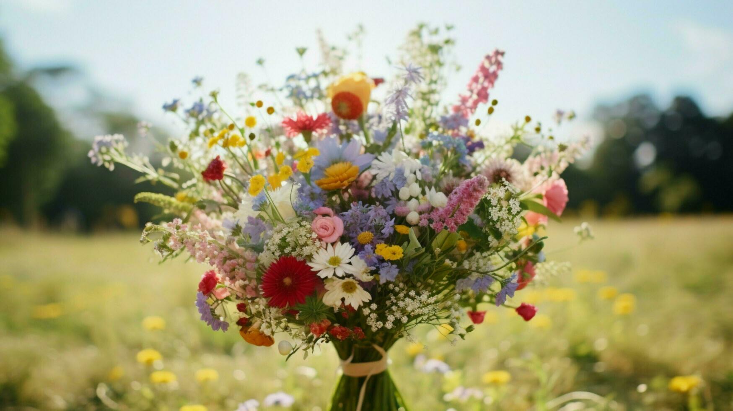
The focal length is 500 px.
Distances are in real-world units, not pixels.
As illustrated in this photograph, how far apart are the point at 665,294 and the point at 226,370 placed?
11.3 feet

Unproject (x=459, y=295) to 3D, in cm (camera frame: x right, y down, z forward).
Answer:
(23, 22, 122)

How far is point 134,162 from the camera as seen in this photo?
52.8 inches

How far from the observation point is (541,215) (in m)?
1.37

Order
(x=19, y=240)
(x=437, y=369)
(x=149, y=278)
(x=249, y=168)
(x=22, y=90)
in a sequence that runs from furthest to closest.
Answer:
(x=22, y=90) → (x=19, y=240) → (x=149, y=278) → (x=437, y=369) → (x=249, y=168)

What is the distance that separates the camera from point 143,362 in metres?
2.37

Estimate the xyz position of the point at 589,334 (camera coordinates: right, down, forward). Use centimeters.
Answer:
(135, 78, 300)

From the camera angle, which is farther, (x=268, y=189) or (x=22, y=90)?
(x=22, y=90)

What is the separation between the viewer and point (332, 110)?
1.24 metres

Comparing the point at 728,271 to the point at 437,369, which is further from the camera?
the point at 728,271

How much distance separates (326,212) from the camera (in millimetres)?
1053

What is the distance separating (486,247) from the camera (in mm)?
1112

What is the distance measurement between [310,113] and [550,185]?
668 millimetres

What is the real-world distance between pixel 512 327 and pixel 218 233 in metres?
2.47

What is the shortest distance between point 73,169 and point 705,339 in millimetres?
16274

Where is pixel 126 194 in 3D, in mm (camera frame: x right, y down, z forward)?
(-7411, -330, 15297)

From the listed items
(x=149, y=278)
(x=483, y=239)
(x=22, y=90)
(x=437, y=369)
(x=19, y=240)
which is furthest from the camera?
(x=22, y=90)

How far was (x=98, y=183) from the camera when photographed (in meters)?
15.2

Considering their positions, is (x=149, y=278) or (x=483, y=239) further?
(x=149, y=278)

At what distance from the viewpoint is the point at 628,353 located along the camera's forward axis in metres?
2.79

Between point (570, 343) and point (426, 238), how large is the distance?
2.27m

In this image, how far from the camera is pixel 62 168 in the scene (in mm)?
13539

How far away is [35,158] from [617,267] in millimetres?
13543
